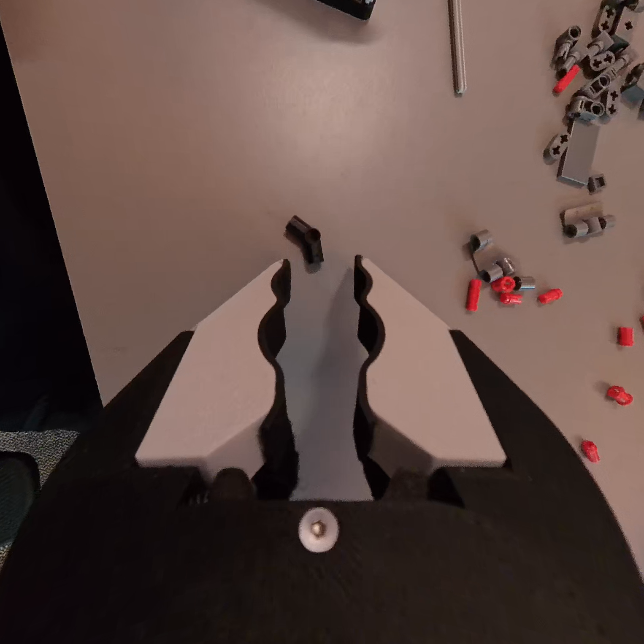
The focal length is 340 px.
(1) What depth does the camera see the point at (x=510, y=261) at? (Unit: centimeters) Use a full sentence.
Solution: The camera sees the point at (x=510, y=261) at a depth of 16.2 cm.
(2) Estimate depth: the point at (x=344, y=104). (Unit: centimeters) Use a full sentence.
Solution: The camera is separated from the point at (x=344, y=104) by 15.3 cm.
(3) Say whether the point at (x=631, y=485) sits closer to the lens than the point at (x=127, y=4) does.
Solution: No
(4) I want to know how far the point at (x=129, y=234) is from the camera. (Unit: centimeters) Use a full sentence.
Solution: Seen from the camera, the point at (x=129, y=234) lies at a depth of 14.4 cm.
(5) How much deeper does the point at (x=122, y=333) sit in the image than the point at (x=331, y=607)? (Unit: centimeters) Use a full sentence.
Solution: How much farther the point at (x=122, y=333) is than the point at (x=331, y=607) from the camera: 10.2 cm.
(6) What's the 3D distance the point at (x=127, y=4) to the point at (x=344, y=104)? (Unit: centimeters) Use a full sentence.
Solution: The distance from the point at (x=127, y=4) to the point at (x=344, y=104) is 10.2 cm.
